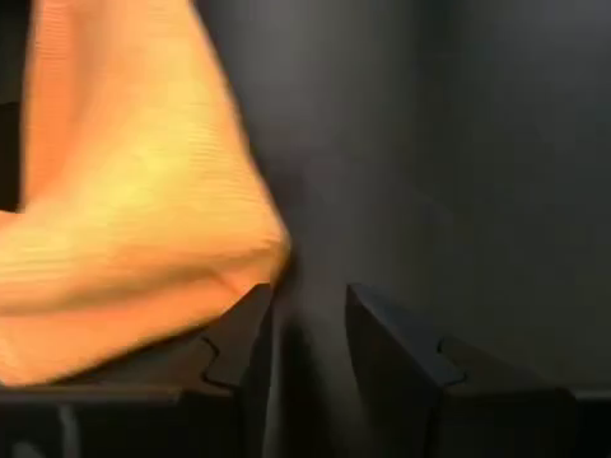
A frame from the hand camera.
### what depth is the surface at 519,73 at
I need it in millimeters. Just the number.
147

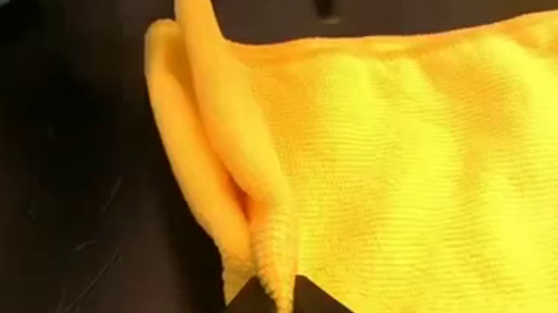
### what depth is the surface at 211,150 at
I need it in millimeters. Just the number.
139

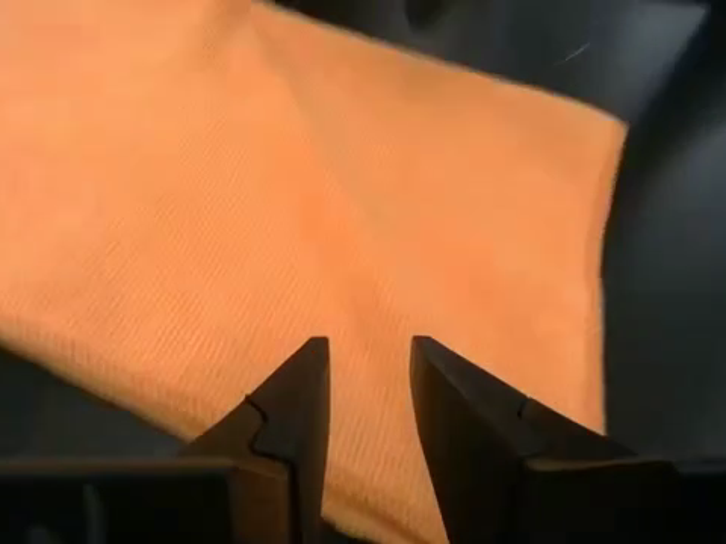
### what depth is the surface at 698,293 at
I need it in millimeters. Just the number.
189

